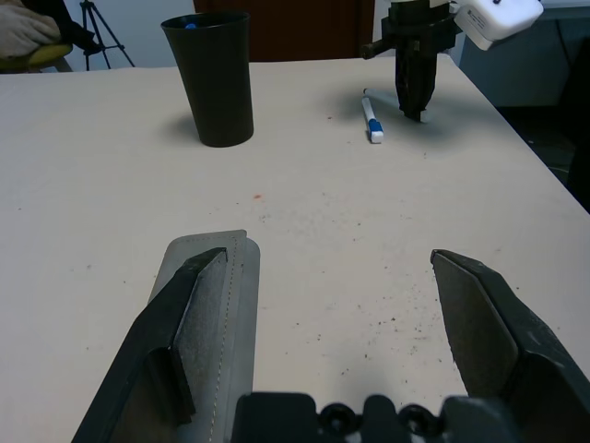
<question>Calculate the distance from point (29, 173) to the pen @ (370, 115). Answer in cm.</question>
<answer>35.1</answer>
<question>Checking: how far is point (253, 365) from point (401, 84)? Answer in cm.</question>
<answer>31.6</answer>
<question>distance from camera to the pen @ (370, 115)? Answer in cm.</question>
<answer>38.4</answer>
